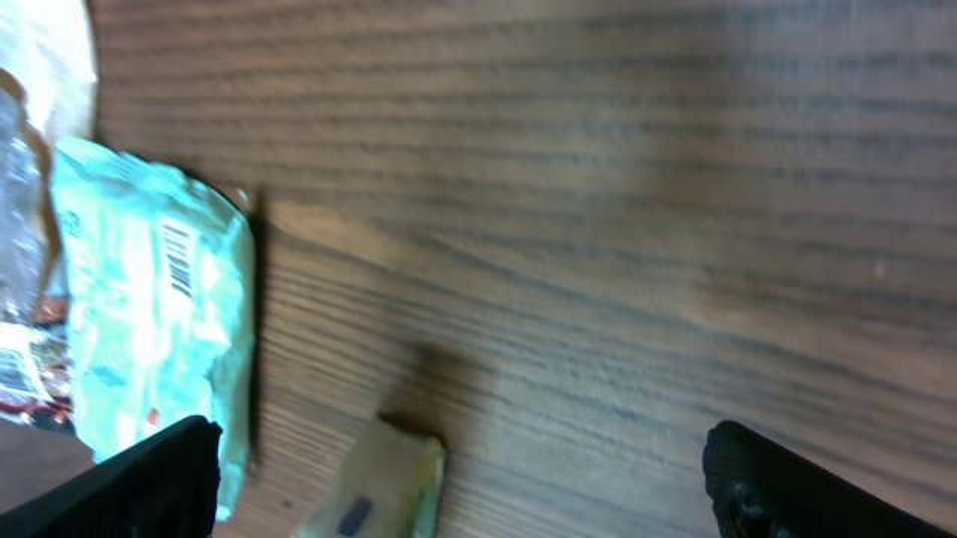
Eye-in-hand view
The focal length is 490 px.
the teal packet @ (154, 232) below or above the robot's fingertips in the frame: above
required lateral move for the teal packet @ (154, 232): left
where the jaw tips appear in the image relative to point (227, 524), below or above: above
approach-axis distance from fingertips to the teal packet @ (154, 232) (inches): 2.6
